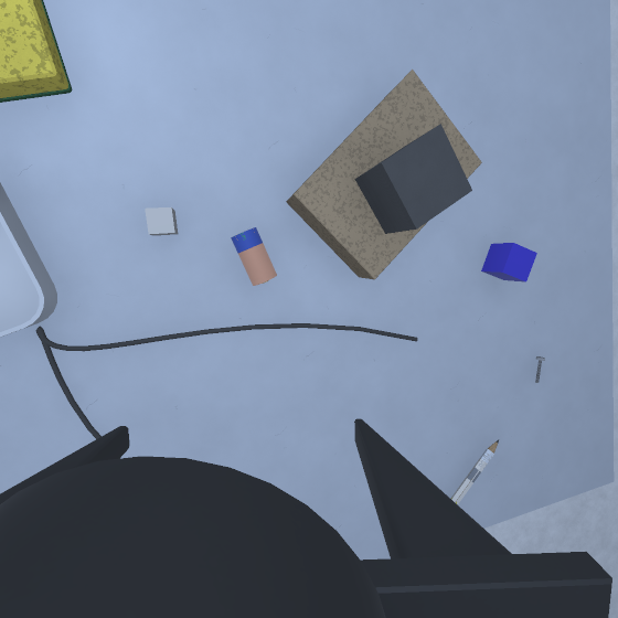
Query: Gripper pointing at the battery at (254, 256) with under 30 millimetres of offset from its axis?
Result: no
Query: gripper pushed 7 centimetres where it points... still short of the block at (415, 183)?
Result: yes
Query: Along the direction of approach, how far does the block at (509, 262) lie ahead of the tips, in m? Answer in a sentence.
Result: Along the gripper's pointing direction, the block at (509, 262) lies ahead of the fingertips by 0.267 metres.
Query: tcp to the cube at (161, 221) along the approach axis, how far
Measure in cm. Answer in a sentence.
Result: Along the tool axis, the cube at (161, 221) sits beyond the tool tip by 20.7 centimetres.
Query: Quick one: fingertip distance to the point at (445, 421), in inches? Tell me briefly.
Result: The point at (445, 421) sits 14.8 inches from the gripper's fingertips.
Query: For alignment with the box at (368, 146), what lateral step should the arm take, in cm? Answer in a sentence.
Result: Seen from the wrist camera, the box at (368, 146) is offset from the fingertips by 8.1 centimetres right.
